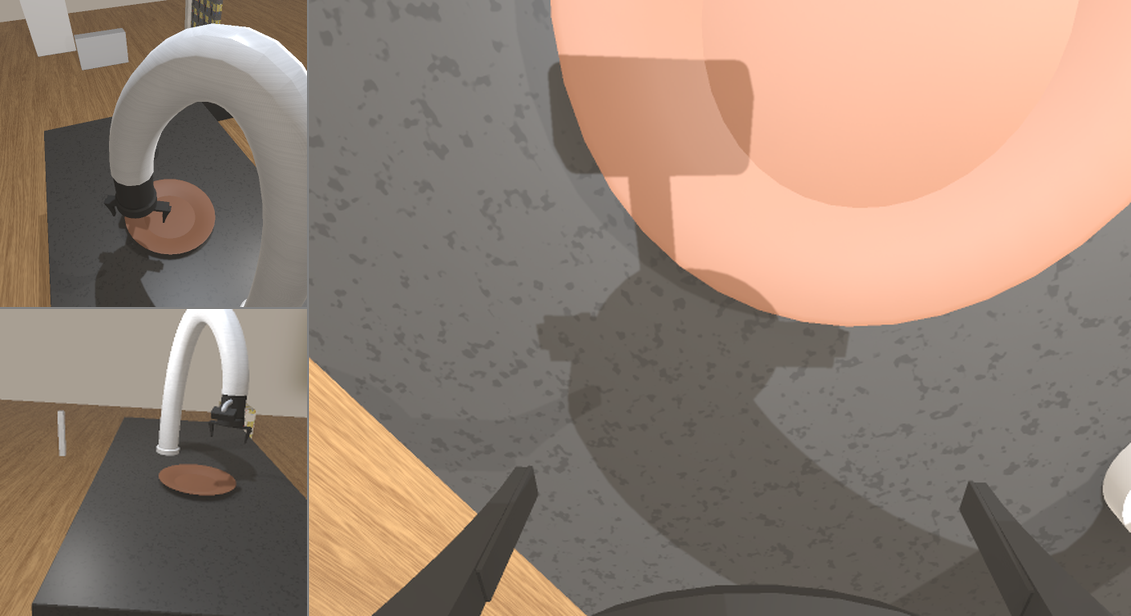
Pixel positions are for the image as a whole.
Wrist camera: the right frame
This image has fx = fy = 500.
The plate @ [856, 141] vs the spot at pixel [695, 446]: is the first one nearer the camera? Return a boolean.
true
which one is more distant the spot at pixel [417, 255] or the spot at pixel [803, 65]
spot at pixel [417, 255]
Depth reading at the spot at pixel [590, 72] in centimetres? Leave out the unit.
17.8
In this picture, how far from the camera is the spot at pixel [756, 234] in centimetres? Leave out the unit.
21.2
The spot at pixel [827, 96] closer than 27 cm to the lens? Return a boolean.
true
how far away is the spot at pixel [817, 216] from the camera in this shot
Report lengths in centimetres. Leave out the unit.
21.3
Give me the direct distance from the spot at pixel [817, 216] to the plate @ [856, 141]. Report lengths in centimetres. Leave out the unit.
3.4
